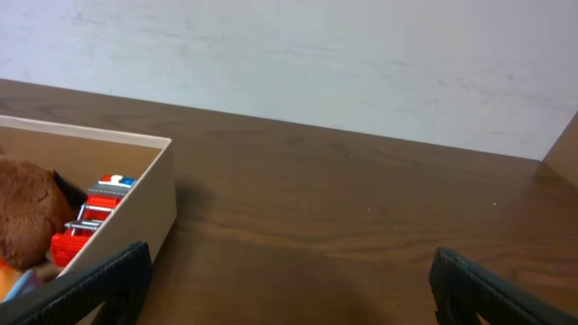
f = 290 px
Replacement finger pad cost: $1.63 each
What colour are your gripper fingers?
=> My gripper fingers are black.
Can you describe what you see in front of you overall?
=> I see a mostly bare brown wooden surface with a pale wall behind it. On the left is an open, light-coloured box holding a fuzzy brown item, something red and a few other colourful things. The two dark fingers of my gripper show at the lower left and lower right.
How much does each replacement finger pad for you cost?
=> Each replacement finger pad costs $1.63.
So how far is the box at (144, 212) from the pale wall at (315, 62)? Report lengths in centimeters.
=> 42.1
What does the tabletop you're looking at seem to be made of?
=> Dark brown wood
